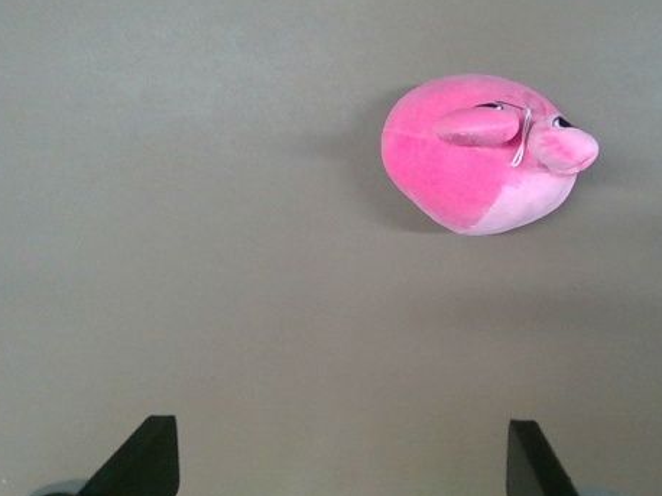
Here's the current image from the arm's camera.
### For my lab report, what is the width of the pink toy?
roughly 17.1cm

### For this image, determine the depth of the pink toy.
roughly 45.6cm

